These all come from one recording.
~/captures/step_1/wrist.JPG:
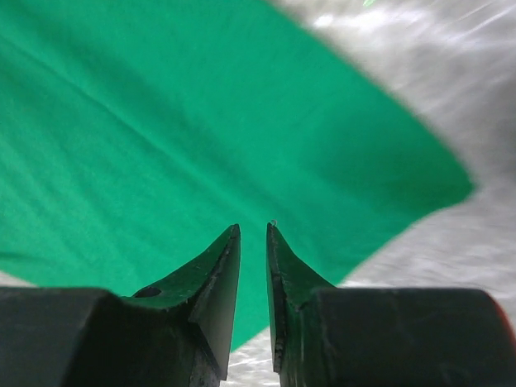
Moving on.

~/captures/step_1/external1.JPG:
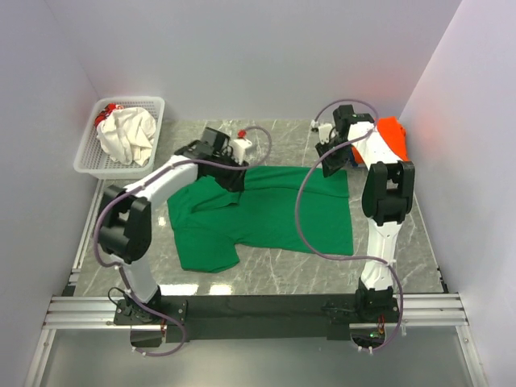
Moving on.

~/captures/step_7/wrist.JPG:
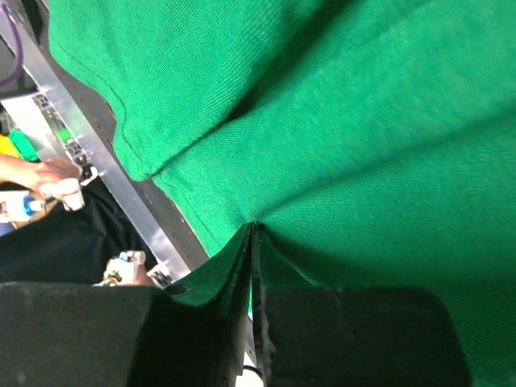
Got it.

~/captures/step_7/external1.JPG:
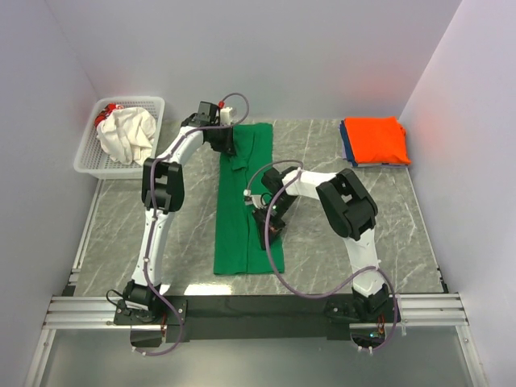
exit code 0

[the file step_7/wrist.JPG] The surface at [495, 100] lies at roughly 61 millimeters from the camera.
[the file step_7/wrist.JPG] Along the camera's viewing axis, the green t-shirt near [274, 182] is 118 millimeters out.
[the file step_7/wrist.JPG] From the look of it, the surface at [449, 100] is 66 millimeters from the camera.
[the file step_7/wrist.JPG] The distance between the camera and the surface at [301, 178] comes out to 108 millimeters.
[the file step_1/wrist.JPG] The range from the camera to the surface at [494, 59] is 144 millimeters.
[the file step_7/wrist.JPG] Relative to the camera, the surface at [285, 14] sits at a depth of 77 millimeters.
